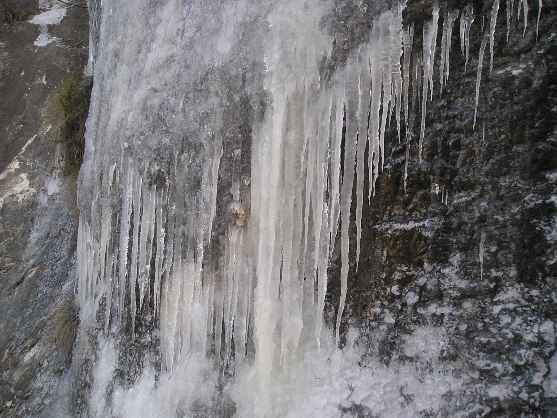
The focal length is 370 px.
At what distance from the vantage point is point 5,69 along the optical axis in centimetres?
433

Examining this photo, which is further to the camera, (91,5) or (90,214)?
(91,5)

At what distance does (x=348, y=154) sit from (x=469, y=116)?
512 millimetres

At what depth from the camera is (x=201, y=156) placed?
2.34 metres

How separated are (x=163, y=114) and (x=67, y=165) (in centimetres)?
195

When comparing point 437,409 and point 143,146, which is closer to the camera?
point 437,409

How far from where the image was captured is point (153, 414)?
2.38m

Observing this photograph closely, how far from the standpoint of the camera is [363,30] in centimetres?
172

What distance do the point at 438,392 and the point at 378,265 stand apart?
55cm

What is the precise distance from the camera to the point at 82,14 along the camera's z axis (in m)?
5.00

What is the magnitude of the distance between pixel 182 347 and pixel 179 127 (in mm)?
1434

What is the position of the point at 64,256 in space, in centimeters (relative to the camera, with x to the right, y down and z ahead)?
(-220, 49, 377)

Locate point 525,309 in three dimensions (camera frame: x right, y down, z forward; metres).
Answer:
(0.86, 0.35, 1.27)

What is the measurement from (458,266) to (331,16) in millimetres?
1309

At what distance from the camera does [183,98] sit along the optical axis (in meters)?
2.46

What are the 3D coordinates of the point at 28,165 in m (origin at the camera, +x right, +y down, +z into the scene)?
(-2.73, -0.48, 3.99)

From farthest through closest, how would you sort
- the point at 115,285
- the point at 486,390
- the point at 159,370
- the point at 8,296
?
the point at 8,296 → the point at 115,285 → the point at 159,370 → the point at 486,390

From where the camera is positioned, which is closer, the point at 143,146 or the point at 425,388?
the point at 425,388

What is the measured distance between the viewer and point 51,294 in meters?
3.68

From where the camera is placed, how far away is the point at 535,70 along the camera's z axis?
4.45 ft

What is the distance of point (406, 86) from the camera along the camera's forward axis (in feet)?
5.27

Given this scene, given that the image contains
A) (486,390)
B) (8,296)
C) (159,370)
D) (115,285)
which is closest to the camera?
(486,390)

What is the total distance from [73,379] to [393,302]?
3.14m
